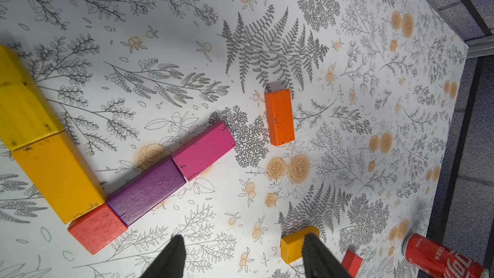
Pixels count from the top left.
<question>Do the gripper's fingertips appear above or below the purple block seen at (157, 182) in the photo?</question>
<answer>below</answer>
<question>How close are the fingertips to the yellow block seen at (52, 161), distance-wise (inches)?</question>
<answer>5.8 in</answer>
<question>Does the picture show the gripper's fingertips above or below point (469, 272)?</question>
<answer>above</answer>
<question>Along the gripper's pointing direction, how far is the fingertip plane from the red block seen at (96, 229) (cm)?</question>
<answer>4.6 cm</answer>
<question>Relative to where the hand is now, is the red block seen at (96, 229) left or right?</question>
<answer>left</answer>
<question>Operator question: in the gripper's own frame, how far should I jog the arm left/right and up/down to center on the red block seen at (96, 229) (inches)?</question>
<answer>left 4.7 in, then down 1.9 in</answer>
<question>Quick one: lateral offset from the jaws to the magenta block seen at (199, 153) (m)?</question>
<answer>left 0.041 m</answer>
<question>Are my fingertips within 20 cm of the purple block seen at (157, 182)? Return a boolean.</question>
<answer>true</answer>
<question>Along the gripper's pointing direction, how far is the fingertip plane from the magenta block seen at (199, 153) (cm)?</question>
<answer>9.9 cm</answer>
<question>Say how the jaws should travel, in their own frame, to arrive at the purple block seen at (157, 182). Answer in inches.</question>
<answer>left 3.0 in, then down 1.1 in, then forward 3.0 in</answer>
